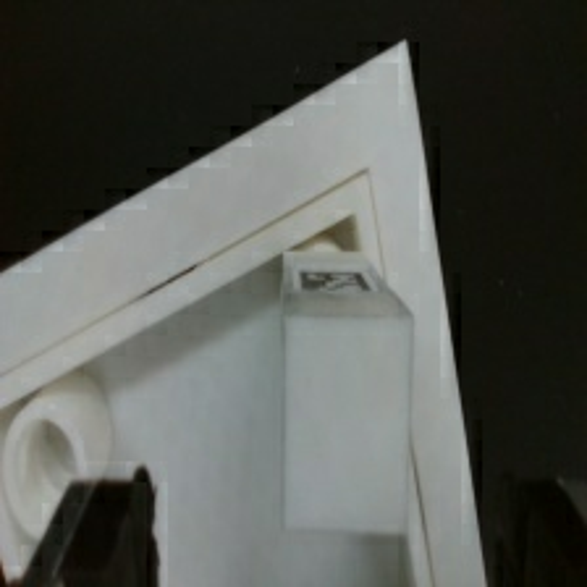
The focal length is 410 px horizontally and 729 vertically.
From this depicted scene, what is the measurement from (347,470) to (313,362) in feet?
0.06

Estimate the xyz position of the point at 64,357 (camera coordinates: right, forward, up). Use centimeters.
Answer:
(-8.9, 15.9, -1.5)

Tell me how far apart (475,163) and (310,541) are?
0.408 ft

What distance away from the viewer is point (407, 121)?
156mm

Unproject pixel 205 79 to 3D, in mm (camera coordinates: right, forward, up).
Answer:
(-40, 178, 51)

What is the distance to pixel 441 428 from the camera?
16.7cm

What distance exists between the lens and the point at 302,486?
0.10 meters

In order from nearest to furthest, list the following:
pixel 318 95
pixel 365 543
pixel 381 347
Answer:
pixel 381 347 → pixel 318 95 → pixel 365 543

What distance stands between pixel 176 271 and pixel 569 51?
0.18m

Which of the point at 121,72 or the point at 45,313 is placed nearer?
the point at 45,313

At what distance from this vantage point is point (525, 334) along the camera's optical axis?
0.19 metres

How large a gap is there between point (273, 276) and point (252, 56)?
5.4 cm

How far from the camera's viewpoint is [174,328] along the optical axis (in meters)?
0.18

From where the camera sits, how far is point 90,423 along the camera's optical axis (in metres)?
0.17

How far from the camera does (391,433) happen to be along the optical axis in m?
0.10

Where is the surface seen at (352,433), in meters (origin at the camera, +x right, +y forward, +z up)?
(0.013, 0.098, -0.019)

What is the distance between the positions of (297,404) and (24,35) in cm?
15.7

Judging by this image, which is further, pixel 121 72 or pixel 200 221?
pixel 121 72

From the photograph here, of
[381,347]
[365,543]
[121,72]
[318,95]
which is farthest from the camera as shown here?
[365,543]

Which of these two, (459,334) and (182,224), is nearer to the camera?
(182,224)

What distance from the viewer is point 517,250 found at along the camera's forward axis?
191 millimetres

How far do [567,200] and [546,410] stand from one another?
56 mm

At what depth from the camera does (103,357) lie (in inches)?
7.23
